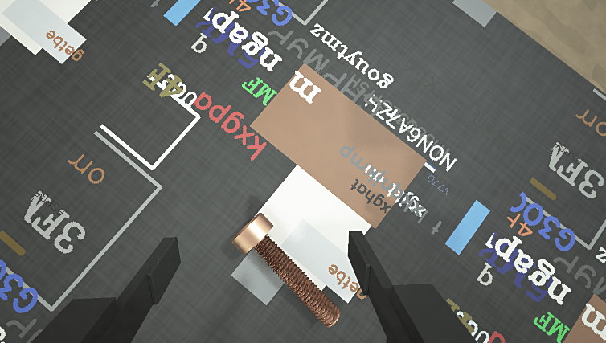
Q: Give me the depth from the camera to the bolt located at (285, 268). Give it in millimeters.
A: Roughly 245 mm from the viewpoint.
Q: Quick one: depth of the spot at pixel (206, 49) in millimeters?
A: I'd say 287 mm.
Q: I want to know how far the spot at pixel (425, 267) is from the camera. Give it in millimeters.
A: About 286 mm from the camera.
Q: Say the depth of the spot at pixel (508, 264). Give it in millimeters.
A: It's about 294 mm away.
